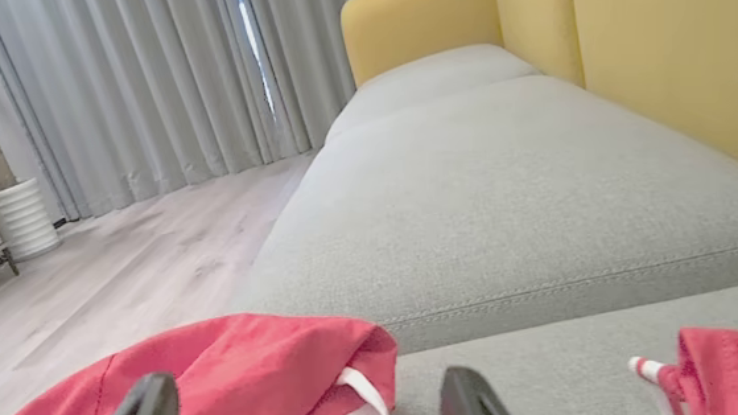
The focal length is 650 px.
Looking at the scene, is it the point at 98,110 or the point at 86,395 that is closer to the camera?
the point at 86,395

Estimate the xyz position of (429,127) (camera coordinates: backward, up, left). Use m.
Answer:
(-1.165, 0.129, -0.099)

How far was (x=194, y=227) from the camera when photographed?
2692mm

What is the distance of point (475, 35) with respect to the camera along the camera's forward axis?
2.666m

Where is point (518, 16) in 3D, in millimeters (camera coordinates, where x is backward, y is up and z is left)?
(-2138, 552, -436)

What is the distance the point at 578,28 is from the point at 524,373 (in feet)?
4.188

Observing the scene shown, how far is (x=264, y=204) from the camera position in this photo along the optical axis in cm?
275.0

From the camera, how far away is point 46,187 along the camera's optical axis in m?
3.829

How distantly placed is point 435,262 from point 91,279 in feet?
6.962

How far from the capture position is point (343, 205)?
0.826 metres

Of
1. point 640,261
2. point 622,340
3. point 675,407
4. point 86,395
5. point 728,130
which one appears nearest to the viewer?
point 675,407

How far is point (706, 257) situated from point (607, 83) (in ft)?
2.727

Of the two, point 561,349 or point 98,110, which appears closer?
point 561,349

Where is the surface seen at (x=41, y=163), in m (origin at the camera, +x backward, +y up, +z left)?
(-3.802, 0.272, 1.941)

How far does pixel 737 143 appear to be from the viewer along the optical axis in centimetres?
75.7

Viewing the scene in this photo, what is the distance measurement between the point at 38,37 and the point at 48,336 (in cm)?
235.9

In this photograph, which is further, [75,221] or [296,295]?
[75,221]

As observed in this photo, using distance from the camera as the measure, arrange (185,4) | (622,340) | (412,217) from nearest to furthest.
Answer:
(622,340), (412,217), (185,4)

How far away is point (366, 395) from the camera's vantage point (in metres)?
0.296

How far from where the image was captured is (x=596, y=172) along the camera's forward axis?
692 mm

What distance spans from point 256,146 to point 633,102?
2.798 m

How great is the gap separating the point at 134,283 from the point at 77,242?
1.196m

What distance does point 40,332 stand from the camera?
194.3 centimetres
